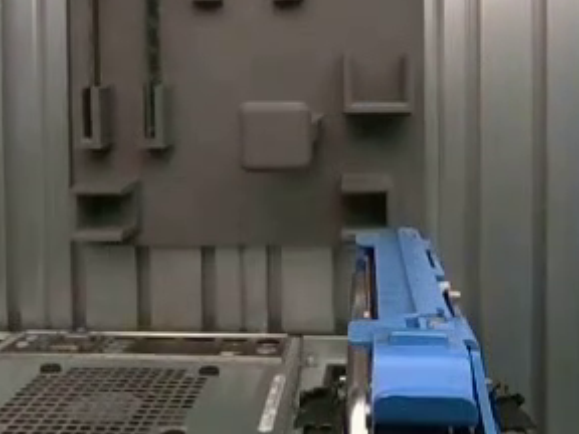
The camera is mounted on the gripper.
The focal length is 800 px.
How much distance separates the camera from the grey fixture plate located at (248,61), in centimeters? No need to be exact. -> As far as I can tell, the grey fixture plate located at (248,61) is 46 cm from the camera.
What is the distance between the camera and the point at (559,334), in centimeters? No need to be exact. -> From the viewpoint of this photo, the point at (559,334) is 48 cm away.
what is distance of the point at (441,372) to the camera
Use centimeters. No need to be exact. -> The range from the camera to the point at (441,372) is 13 cm.
